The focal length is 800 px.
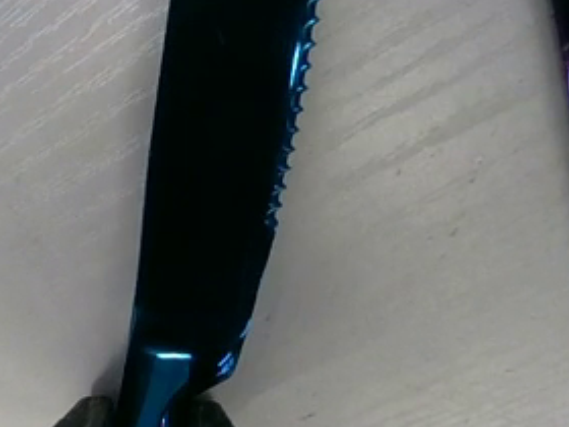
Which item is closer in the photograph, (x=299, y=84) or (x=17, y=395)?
(x=299, y=84)

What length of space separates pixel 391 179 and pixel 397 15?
2.3 centimetres

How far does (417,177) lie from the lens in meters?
0.118

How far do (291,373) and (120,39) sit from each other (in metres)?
0.064

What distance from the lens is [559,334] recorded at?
0.443 feet

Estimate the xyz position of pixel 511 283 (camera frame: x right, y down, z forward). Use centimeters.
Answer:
(3.5, 1.1, 12.9)

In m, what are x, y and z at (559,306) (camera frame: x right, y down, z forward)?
(0.043, 0.015, 0.132)

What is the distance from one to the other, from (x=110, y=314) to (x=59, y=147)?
0.031 meters

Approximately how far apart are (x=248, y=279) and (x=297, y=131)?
2.4 cm

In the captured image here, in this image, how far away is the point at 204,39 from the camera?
0.104 m

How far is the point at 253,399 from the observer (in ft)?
0.461

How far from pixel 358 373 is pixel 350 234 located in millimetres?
29

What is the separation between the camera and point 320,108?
0.112 m

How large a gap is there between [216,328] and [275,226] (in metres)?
0.020

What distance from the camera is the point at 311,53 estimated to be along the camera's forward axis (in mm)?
108

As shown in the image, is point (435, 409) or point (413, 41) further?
point (435, 409)

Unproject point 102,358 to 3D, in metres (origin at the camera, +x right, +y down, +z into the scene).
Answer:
(-0.032, 0.025, 0.134)

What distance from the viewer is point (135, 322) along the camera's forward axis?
127mm

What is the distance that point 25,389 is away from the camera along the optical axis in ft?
0.451

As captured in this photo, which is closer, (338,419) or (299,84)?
(299,84)

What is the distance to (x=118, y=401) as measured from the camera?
0.448 ft
